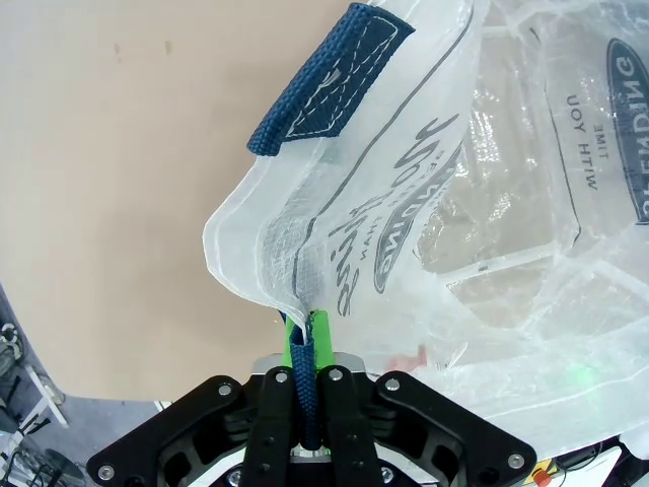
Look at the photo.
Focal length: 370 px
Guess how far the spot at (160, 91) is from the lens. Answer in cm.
about 30.0 cm
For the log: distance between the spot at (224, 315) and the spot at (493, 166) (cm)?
about 30.4 cm
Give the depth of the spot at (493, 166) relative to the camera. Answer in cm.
about 30.4 cm
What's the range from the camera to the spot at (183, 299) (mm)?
about 369 mm
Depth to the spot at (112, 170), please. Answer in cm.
about 32.3 cm
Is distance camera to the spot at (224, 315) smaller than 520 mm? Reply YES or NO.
YES
